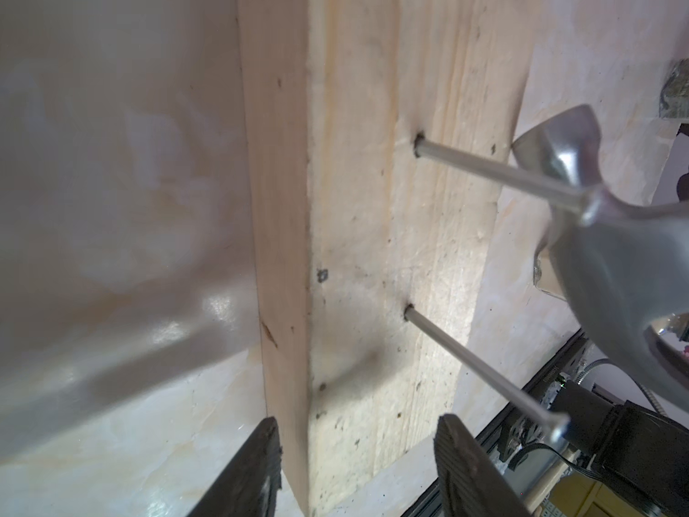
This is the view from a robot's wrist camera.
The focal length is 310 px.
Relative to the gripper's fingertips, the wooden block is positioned 0.5 centimetres right, 6.1 centimetres up and 1.3 centimetres forward.
